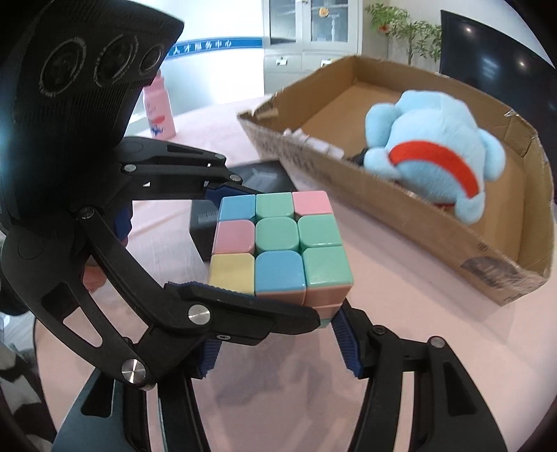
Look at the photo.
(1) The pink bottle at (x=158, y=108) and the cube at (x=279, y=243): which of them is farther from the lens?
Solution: The pink bottle
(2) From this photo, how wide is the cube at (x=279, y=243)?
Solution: 0.8 inches
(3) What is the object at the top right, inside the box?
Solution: A light blue plush toy with a red band
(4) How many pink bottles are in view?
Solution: One
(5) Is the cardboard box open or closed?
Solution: The cardboard box is open at the top.
